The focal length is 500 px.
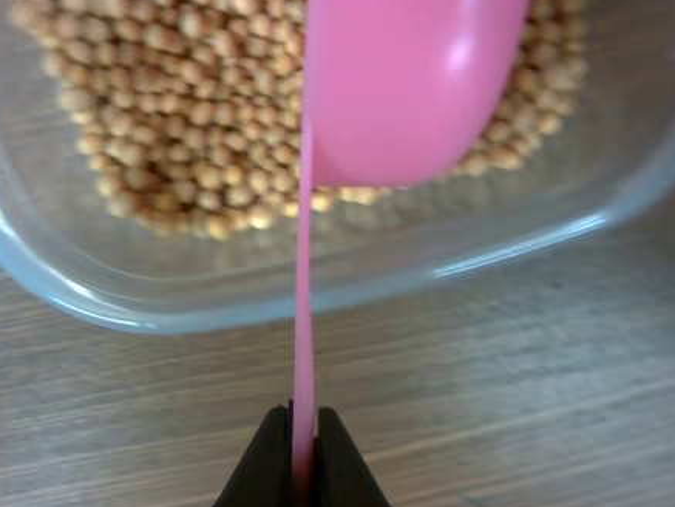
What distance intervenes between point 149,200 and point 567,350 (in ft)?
0.567

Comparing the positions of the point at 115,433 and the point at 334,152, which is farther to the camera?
the point at 115,433

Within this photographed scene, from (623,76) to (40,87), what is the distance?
0.136 m

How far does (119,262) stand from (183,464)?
121mm

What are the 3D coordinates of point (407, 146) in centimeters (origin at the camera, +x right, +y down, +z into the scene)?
(1.5, -2.3, 11.0)

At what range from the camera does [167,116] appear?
13.0 cm

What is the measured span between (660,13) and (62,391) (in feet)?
0.693

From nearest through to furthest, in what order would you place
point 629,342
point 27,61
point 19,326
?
point 27,61 < point 19,326 < point 629,342

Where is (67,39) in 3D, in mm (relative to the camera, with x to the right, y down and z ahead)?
(-64, -51, 113)

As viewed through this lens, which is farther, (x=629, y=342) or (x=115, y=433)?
(x=629, y=342)

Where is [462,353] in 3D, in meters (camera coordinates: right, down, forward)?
(0.049, 0.039, 0.202)

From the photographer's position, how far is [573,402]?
21.8cm

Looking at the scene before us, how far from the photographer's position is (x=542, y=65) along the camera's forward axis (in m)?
0.134

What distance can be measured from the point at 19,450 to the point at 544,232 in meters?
0.197

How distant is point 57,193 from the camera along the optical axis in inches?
4.13

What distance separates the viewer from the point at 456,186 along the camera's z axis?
0.134 meters

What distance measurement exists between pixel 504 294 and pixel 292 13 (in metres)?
0.128

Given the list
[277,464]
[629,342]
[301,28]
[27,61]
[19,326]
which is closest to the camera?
[277,464]

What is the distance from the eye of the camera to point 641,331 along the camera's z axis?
0.699 ft

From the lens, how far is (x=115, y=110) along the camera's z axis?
0.407 ft

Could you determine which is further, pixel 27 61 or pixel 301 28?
pixel 301 28

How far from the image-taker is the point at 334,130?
0.107 m

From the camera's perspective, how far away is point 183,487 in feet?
0.651
